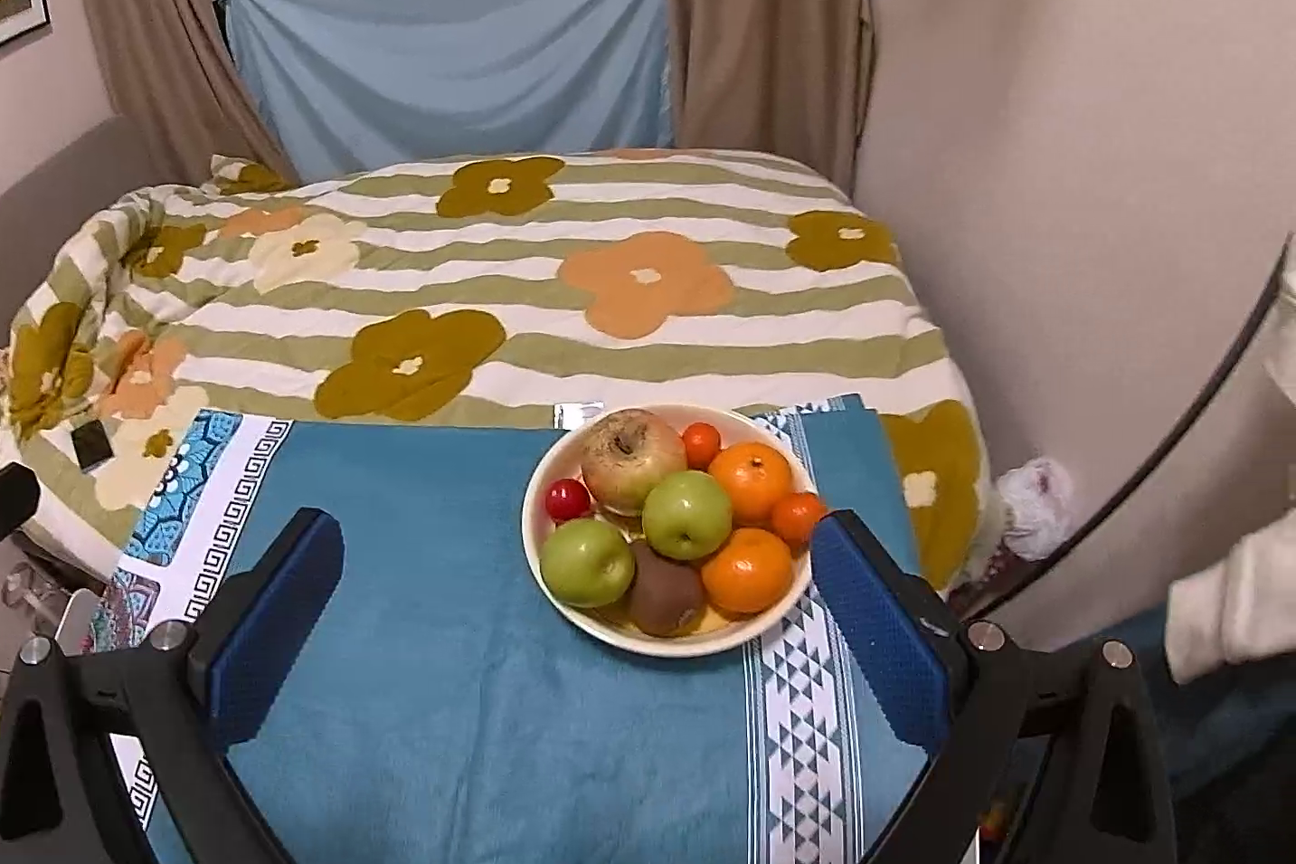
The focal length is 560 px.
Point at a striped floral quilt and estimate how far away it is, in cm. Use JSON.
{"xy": [483, 284], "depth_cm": 92.8}
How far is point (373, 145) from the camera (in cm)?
153.4
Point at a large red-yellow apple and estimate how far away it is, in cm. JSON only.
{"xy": [632, 456], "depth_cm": 34.9}
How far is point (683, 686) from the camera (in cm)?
29.1
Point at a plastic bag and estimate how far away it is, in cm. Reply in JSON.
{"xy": [1035, 492], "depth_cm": 60.1}
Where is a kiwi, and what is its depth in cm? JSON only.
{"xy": [666, 592], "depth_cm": 30.2}
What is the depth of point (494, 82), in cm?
142.6
